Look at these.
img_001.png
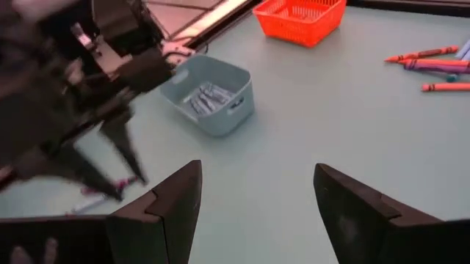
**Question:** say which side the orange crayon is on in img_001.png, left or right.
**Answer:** right

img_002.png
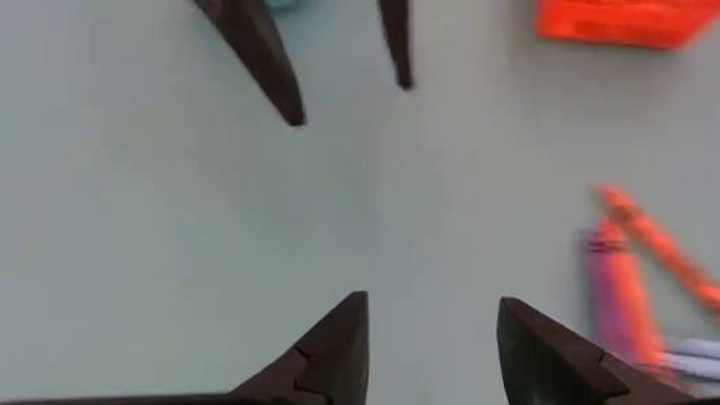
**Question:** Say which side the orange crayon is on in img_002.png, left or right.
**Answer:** right

